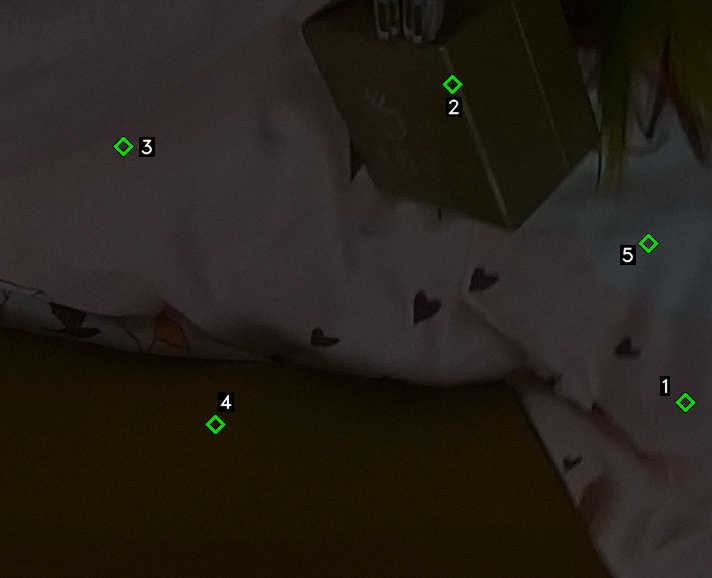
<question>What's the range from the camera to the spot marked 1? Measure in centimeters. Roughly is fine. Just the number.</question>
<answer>33</answer>
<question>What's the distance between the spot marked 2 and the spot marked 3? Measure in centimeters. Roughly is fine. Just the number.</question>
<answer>9</answer>
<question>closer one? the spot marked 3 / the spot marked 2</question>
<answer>spot marked 2</answer>
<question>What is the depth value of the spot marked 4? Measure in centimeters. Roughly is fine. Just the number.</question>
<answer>27</answer>
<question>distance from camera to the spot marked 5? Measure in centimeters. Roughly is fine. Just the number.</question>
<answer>28</answer>
